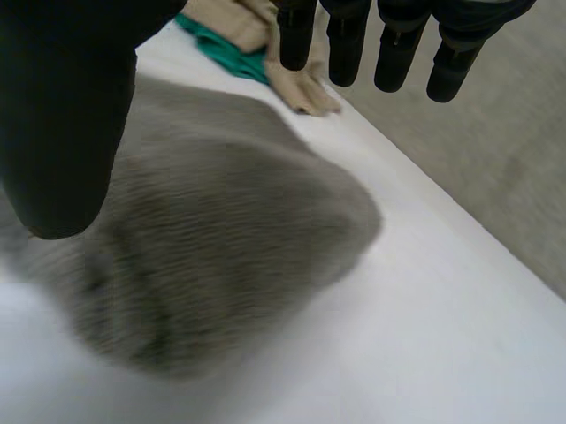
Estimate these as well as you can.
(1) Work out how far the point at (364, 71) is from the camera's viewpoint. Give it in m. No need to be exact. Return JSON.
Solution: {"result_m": 0.80}
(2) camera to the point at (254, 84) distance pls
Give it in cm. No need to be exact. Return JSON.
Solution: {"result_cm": 51}
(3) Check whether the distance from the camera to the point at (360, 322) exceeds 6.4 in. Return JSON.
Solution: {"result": true}
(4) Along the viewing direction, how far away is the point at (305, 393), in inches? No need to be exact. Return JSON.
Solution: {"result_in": 7}
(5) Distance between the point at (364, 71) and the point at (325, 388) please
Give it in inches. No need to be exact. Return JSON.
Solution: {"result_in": 30}
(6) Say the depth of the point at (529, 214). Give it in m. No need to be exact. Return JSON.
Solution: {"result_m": 0.59}
